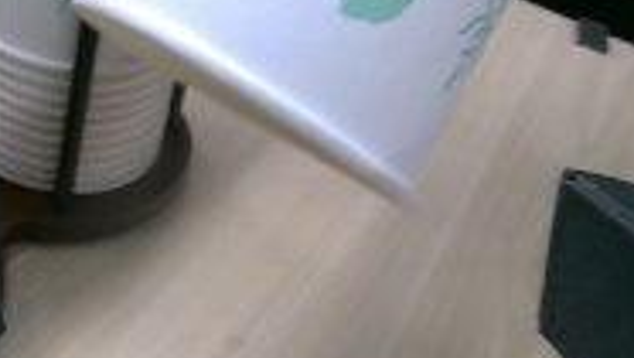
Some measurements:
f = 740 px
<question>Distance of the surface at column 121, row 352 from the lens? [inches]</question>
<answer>about 8.5 inches</answer>
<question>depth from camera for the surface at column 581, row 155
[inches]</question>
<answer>about 15.8 inches</answer>
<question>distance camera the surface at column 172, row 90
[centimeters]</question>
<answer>about 26.1 centimeters</answer>
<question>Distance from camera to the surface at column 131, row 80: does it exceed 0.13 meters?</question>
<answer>yes</answer>
